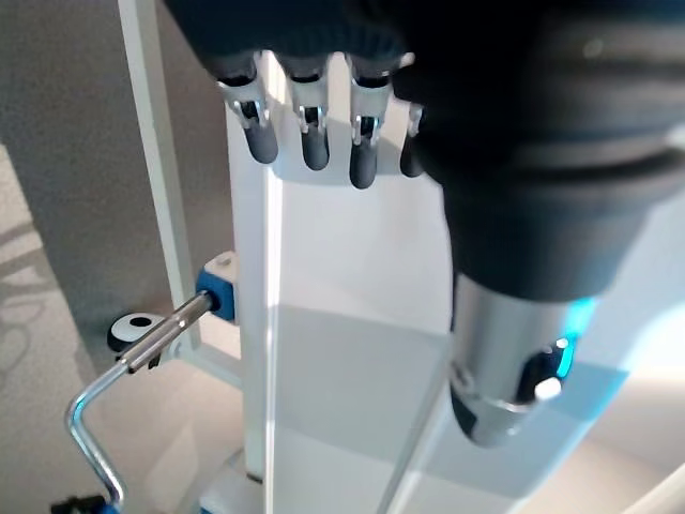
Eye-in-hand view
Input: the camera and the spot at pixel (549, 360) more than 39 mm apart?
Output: yes
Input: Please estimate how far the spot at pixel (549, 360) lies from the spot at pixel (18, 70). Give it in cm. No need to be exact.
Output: 60 cm
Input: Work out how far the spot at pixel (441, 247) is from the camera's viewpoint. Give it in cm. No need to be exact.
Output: 17 cm
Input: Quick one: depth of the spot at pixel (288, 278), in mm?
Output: 214 mm
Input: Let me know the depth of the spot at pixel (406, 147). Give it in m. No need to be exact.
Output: 0.15 m
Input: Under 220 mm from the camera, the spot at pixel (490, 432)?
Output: yes
